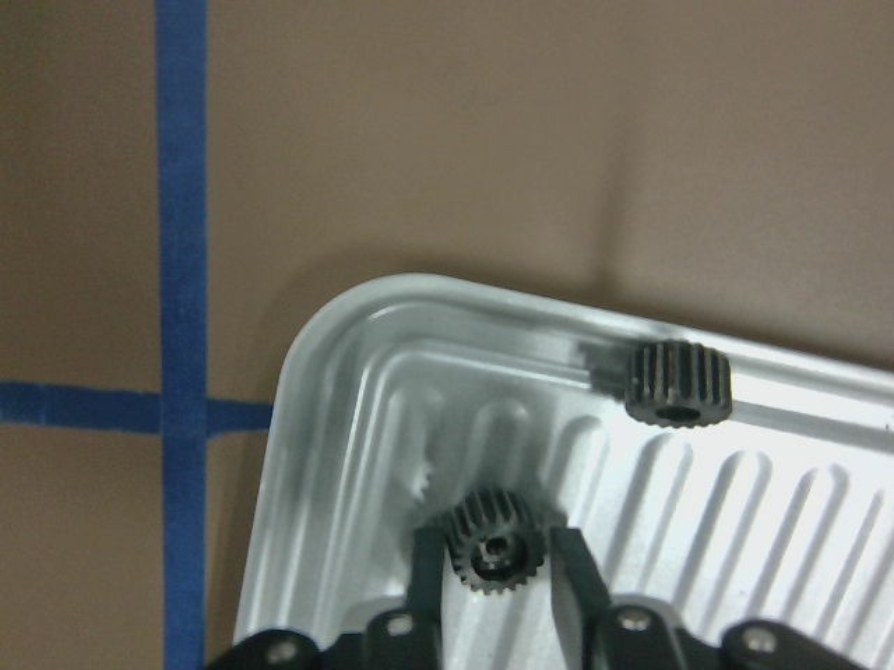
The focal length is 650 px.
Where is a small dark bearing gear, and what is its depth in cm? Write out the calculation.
Pixel: (495, 538)
Opposite edges: (468, 496), (515, 585)
Apparent span = sqrt((515 - 468)^2 + (585 - 496)^2) = 101 px
Real span ≈ 2.2 cm
Distance = focal length * real span / apparent span = 650 * 2.2 / 101 = 14.2 cm
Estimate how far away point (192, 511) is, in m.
0.15
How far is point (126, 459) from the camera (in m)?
0.15
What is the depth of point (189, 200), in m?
0.14
